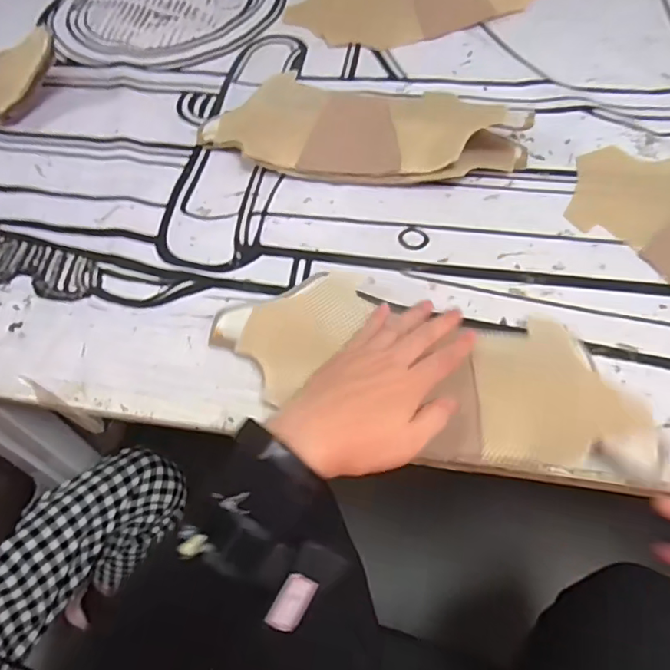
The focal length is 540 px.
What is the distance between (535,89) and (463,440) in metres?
0.464

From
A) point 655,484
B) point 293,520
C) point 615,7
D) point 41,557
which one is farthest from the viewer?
point 615,7

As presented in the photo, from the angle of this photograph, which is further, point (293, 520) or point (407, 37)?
point (407, 37)

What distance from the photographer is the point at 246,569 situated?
0.347 m

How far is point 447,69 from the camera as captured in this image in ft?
2.265

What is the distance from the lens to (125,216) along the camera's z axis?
1.903 ft

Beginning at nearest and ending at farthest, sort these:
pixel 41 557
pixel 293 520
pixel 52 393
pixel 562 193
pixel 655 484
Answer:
pixel 293 520, pixel 655 484, pixel 52 393, pixel 562 193, pixel 41 557

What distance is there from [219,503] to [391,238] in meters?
0.318

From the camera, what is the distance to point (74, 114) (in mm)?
676

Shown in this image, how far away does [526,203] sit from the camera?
0.570 meters

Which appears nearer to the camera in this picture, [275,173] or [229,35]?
[275,173]

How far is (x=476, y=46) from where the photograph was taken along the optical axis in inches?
27.94

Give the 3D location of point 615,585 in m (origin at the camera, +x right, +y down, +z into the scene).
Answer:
(0.301, 0.269, 0.618)

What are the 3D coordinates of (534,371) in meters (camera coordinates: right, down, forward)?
(0.155, 0.028, 0.433)

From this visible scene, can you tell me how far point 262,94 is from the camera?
24.61 inches

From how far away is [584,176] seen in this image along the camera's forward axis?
0.581m

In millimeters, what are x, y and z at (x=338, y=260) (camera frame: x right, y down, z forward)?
(3, -75, 540)

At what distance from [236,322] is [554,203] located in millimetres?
350

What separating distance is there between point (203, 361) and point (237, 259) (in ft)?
0.392

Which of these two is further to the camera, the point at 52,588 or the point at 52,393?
the point at 52,588

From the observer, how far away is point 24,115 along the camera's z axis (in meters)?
0.682

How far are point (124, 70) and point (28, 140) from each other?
160 millimetres

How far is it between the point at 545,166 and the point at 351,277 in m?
0.266
